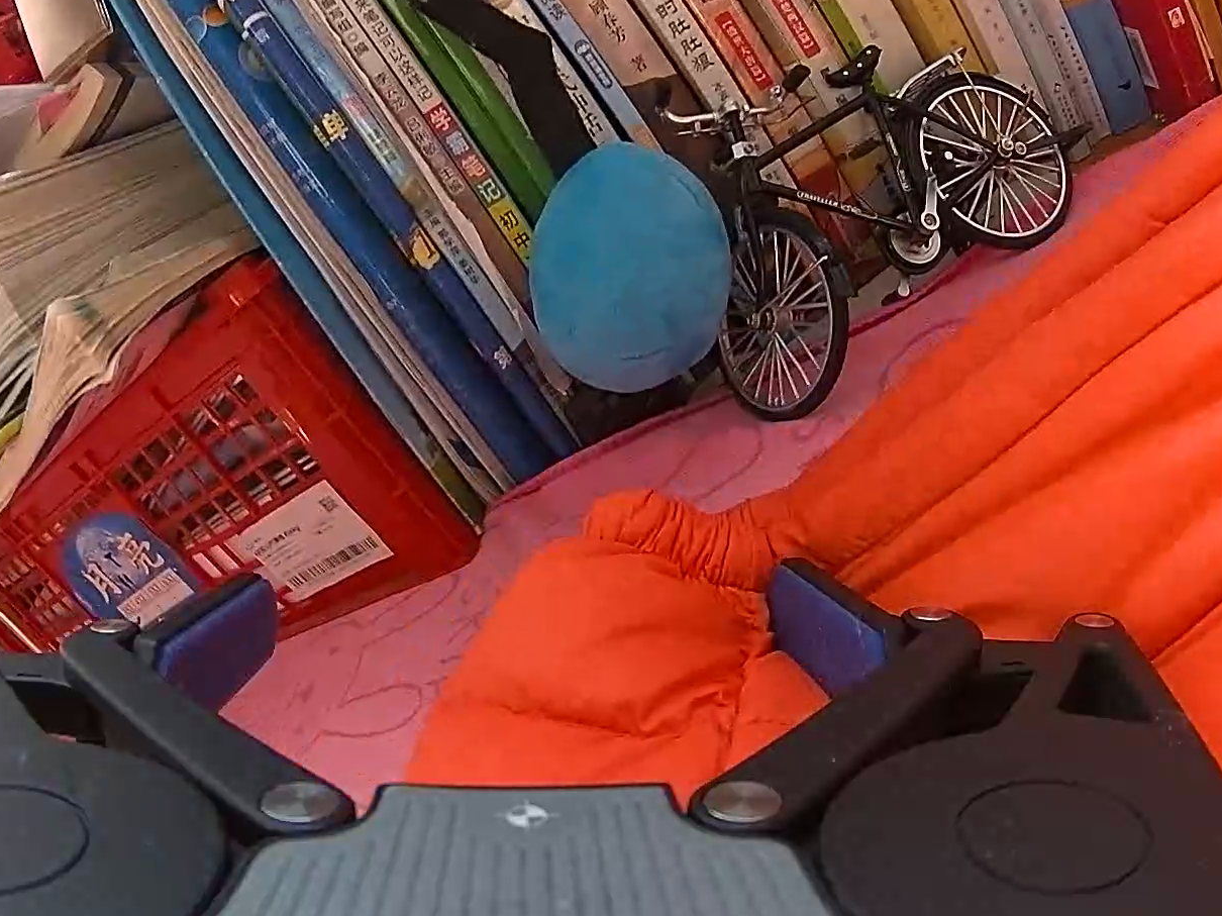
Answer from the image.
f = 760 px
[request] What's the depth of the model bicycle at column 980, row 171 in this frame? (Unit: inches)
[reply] From the lens, the model bicycle at column 980, row 171 is about 8.3 in away.
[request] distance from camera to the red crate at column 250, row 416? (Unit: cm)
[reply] The red crate at column 250, row 416 is at a depth of 27.2 cm.
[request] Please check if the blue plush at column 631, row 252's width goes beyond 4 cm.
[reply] yes
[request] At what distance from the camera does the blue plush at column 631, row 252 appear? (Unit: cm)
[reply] The blue plush at column 631, row 252 is at a depth of 21.5 cm.
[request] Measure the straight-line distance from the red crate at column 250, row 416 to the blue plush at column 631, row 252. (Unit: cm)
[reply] The distance of the red crate at column 250, row 416 from the blue plush at column 631, row 252 is about 15.4 cm.
